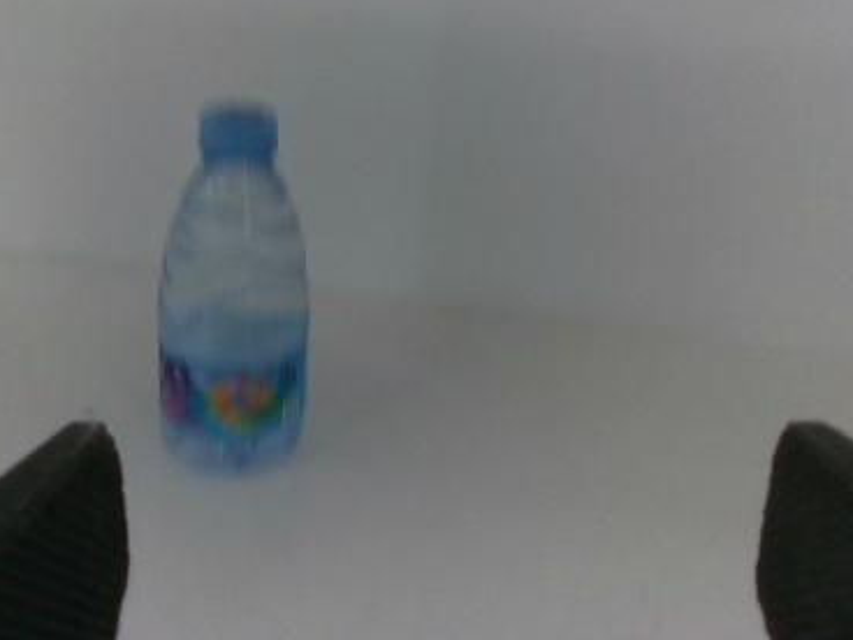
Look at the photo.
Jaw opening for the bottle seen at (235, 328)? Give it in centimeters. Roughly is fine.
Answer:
6
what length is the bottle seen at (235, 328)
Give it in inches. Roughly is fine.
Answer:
6
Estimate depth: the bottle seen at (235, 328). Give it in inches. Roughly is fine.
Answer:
17
